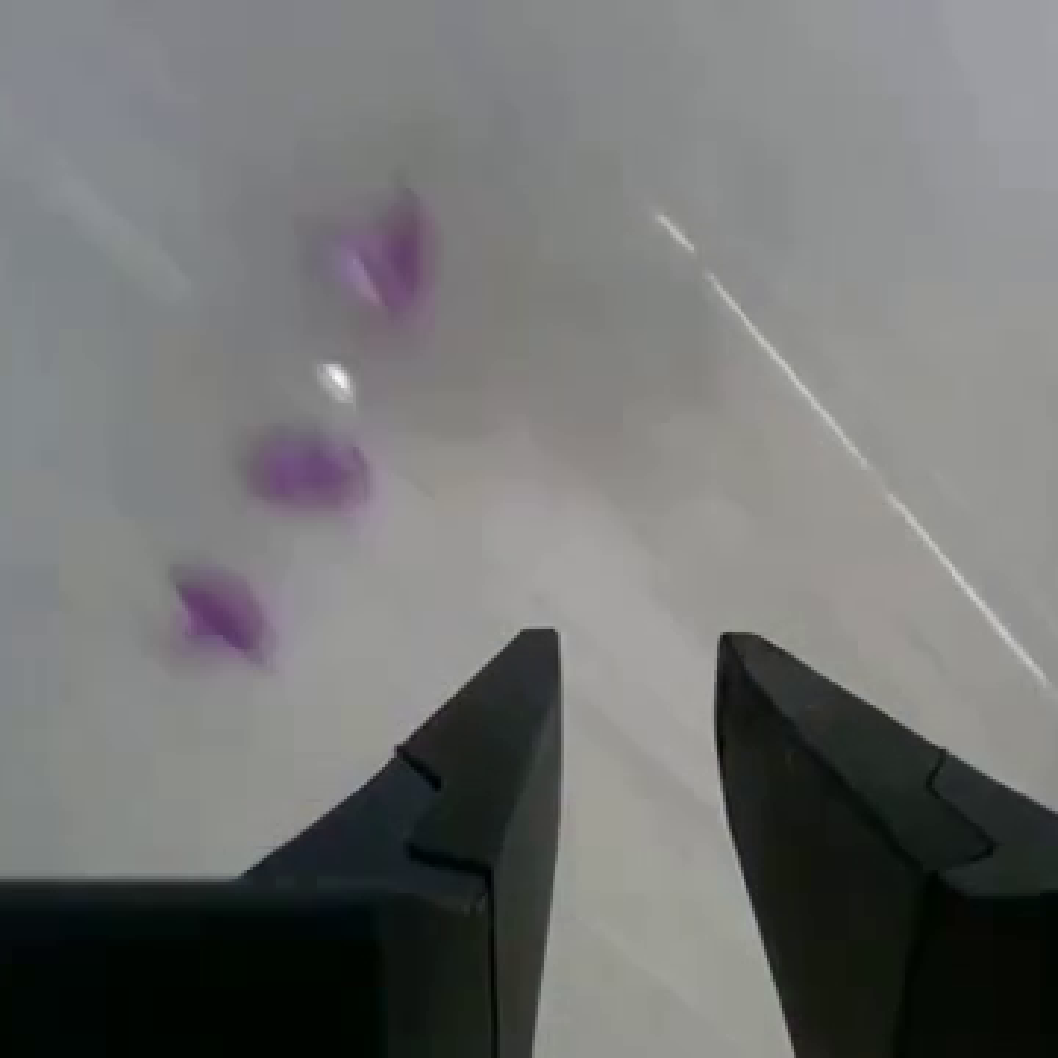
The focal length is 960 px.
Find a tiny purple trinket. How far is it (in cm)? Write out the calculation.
Location: (304, 465)
Endpoints: (245, 468), (368, 468)
Apparent size = 368 - 245 = 123 px
Physical size ≈ 2.4 cm
Depth = focal length · physical size / apparent size = 960 · 2.4 / 123 = 18.7 cm
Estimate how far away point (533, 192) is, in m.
0.181
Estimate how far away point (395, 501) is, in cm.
19.6
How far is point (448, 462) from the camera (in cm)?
19.5
